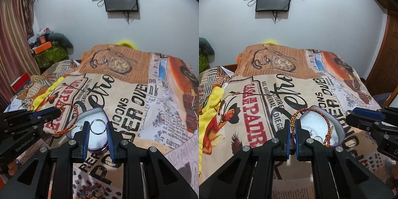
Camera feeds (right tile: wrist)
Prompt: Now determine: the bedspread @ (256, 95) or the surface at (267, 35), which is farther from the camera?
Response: the surface at (267, 35)

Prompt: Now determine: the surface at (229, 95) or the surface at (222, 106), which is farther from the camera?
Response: the surface at (229, 95)

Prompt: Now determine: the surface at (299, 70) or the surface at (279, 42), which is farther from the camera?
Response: the surface at (279, 42)

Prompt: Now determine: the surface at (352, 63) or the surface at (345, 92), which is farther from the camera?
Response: the surface at (352, 63)

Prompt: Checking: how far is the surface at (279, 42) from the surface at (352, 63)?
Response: 1397 millimetres

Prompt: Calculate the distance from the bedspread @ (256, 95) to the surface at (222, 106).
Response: 104 millimetres

